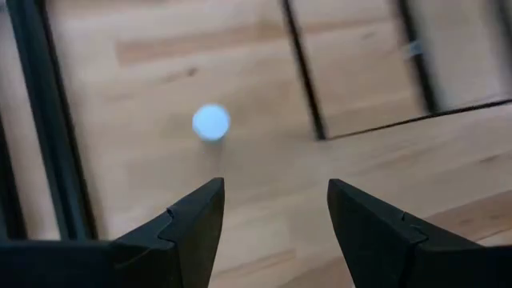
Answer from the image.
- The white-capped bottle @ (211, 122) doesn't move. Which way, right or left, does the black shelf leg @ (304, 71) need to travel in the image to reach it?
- left
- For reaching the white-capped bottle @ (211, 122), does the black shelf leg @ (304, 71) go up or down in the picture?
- down
